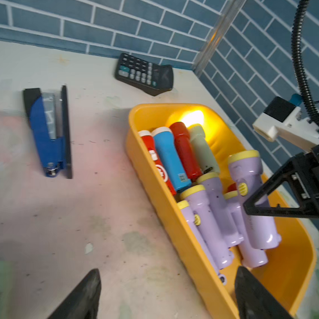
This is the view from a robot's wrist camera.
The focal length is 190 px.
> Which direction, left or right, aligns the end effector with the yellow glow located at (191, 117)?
right
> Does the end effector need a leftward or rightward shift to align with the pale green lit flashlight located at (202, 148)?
right
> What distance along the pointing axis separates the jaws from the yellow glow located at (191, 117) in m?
about 0.351 m
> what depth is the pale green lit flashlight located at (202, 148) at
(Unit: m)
about 0.385 m
